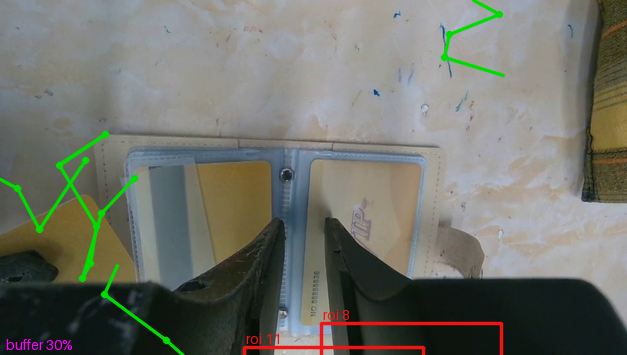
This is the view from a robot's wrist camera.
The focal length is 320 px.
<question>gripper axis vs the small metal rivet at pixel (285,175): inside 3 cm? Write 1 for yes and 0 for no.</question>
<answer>1</answer>
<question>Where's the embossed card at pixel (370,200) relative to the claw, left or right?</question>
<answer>right</answer>
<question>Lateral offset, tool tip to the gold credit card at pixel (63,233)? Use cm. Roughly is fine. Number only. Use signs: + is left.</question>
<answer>8</answer>
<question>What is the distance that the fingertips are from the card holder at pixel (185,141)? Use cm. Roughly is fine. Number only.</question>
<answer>7</answer>
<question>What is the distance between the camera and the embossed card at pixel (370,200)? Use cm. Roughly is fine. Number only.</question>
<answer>16</answer>
